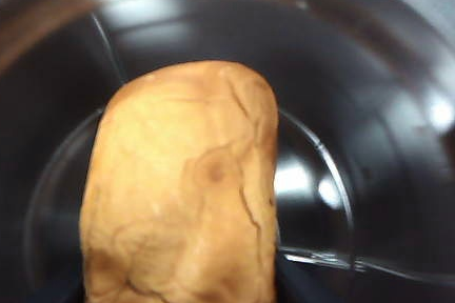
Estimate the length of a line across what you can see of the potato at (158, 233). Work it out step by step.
Real span ≈ 4.2 cm
Endpoints: (80, 233), (277, 233)
Apparent span = 277 - 80 = 197 px
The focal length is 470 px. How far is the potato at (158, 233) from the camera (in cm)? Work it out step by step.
Depth = focal length · real span / apparent span = 470 · 4.2 / 197 = 10.0 cm
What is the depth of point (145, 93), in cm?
11.0
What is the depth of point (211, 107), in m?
0.107
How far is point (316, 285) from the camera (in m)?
0.100
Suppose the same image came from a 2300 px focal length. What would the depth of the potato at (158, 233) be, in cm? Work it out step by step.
Depth = focal length · real span / apparent span = 2300 · 4.2 / 197 = 49.0 cm
